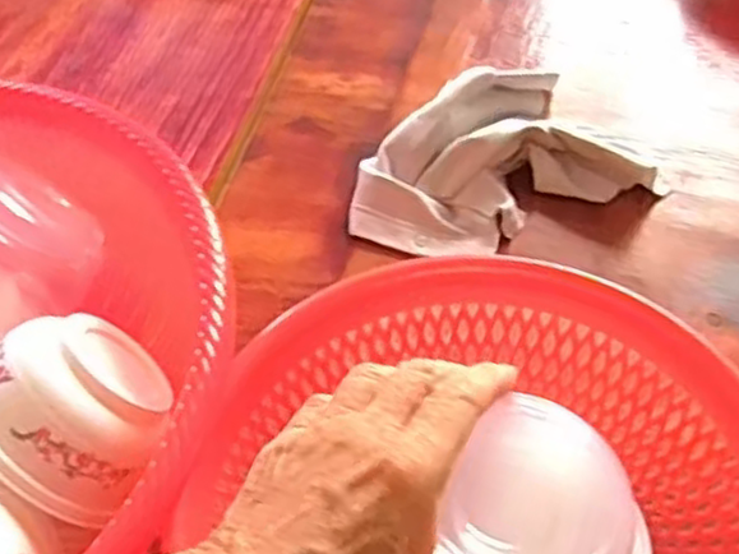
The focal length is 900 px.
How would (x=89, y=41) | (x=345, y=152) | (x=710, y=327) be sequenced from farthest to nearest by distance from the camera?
(x=89, y=41) > (x=345, y=152) > (x=710, y=327)

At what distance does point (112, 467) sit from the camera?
40.2 centimetres

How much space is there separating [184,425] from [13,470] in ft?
0.266

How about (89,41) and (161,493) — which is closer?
(161,493)

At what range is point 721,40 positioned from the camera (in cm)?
69.5

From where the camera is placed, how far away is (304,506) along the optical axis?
285 mm

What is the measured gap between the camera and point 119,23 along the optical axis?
72.7 cm

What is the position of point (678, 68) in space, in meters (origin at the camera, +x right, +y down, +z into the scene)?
(0.231, -0.157, 0.675)

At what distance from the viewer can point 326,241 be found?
1.899 ft

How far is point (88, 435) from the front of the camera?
1.302 ft

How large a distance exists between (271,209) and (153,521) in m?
0.282

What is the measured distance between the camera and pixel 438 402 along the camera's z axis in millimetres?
316

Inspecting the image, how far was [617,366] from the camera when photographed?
45.1cm

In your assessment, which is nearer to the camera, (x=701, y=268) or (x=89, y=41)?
(x=701, y=268)

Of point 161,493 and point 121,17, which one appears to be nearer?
point 161,493

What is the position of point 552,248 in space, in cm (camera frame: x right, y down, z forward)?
(11.6, -1.8, 57.3)

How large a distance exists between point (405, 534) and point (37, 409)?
0.190m

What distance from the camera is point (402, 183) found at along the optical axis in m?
0.577

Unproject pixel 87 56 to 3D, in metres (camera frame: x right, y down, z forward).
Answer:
(-0.221, -0.173, 0.701)

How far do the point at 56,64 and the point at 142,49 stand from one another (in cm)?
6.6

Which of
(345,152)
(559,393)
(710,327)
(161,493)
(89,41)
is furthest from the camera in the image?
(89,41)

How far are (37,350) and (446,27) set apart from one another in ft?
1.415

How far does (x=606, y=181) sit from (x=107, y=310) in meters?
0.330
